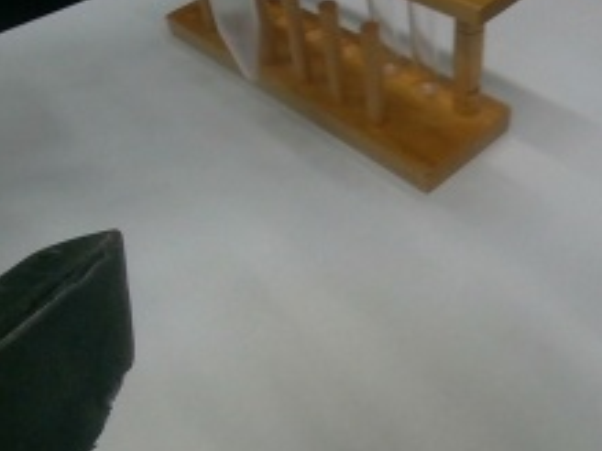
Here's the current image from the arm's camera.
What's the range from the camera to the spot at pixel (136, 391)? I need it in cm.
Roughly 24.5 cm.
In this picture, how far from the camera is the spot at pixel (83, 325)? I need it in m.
Roughly 0.078 m.
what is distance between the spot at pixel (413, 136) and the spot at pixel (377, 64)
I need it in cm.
Roughly 4.1 cm.
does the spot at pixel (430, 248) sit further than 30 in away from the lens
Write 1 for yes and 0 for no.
0
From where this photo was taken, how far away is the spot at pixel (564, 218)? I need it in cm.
Roughly 27.0 cm.
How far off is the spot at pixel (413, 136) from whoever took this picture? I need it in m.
Roughly 0.301 m.
